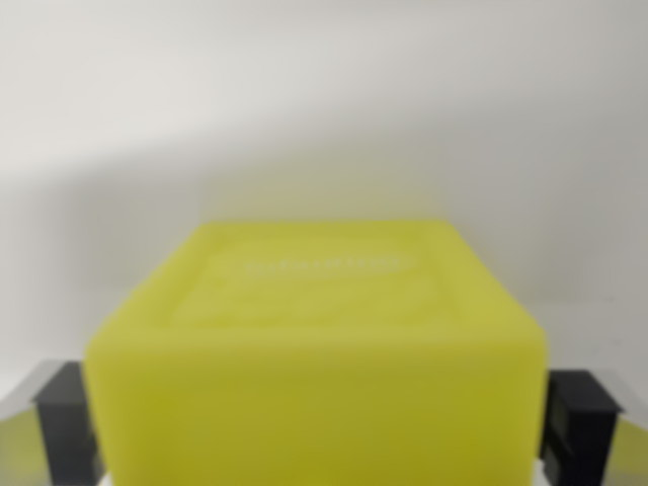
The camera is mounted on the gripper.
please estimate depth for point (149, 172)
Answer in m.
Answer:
~0.105 meters
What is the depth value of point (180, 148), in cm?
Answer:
~10.4 centimeters
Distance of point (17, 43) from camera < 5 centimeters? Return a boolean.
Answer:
False
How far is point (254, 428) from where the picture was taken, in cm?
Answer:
~6.1 centimeters
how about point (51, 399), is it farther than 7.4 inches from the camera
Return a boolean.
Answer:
False
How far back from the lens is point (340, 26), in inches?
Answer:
~3.8 inches
